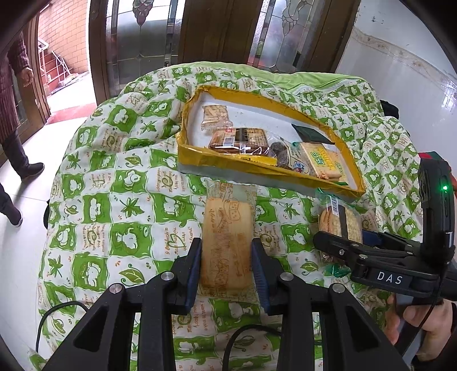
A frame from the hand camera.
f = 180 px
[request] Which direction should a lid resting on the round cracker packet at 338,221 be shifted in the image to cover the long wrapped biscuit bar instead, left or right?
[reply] Left
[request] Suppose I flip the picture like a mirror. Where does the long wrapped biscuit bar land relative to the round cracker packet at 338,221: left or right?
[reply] Right
